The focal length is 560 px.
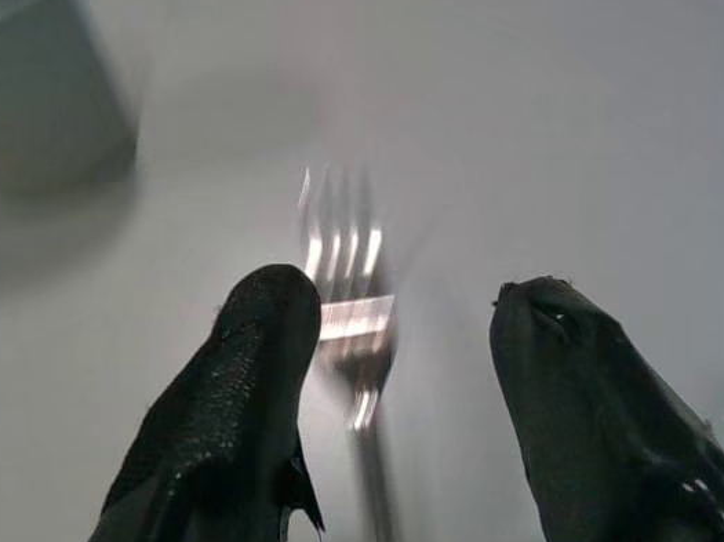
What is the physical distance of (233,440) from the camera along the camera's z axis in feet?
0.215

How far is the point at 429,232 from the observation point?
0.173 m

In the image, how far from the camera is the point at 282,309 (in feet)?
0.268

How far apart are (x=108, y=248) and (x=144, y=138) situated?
0.056m

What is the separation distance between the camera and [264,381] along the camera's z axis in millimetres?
73

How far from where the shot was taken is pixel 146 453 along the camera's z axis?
6.2 centimetres

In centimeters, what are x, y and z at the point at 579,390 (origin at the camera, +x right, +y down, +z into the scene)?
(2.7, 1.5, 7.1)

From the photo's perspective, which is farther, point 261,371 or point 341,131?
point 341,131

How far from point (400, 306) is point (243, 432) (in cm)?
9.1

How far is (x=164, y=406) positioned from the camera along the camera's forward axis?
0.217 feet

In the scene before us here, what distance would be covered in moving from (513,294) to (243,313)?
44mm

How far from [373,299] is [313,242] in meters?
0.030

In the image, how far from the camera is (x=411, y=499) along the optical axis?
12.4 cm

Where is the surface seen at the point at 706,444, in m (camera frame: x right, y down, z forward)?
(0.038, 0.019, 0.063)

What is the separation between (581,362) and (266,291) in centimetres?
4.5

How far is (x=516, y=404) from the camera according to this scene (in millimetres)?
89

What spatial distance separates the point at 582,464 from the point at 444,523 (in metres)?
0.057

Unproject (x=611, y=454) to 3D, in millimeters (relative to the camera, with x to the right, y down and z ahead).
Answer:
(28, 21, 65)

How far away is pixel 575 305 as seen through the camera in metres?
0.081
